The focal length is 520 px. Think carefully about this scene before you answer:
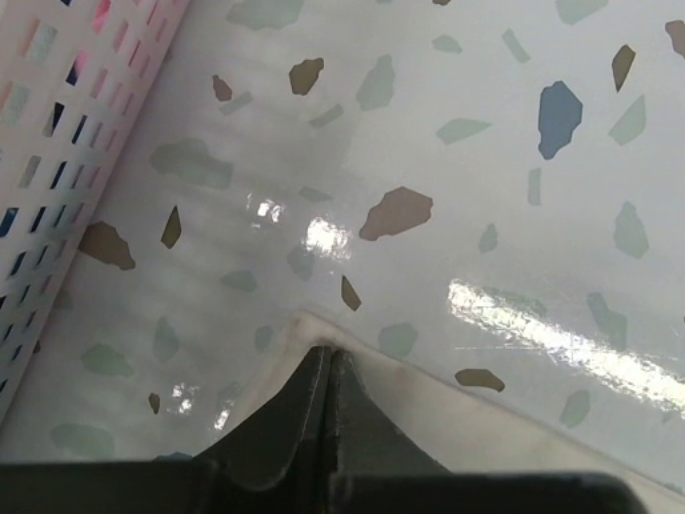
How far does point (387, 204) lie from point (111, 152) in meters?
0.078

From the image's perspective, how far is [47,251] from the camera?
0.129 metres

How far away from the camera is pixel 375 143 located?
0.153 meters

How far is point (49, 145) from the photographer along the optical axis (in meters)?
0.102

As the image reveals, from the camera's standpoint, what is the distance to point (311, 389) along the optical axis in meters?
0.108

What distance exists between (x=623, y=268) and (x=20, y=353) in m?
0.171

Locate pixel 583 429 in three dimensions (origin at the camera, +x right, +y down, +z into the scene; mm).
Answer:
(69, 49, 144)

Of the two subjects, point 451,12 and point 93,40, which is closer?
point 93,40

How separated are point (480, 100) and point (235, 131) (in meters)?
0.073

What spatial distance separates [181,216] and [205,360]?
44 millimetres

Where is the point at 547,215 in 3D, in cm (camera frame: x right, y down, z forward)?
(5.8, -1.2, 14.6)

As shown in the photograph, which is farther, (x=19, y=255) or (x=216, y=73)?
(x=216, y=73)

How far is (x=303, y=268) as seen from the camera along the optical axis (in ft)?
0.507

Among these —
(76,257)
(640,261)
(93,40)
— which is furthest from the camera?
(76,257)

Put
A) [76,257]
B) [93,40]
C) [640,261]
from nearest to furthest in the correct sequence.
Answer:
[93,40] → [640,261] → [76,257]

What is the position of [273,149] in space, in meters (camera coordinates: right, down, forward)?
(-0.020, -0.032, 0.156)

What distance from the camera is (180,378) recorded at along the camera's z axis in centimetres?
15.9

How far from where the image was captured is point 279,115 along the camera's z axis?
0.156m

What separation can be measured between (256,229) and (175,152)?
0.114ft

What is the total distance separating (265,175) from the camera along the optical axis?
15.7cm

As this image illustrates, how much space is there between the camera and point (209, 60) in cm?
15.9

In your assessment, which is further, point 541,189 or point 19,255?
point 541,189

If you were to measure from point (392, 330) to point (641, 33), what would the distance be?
11.0cm
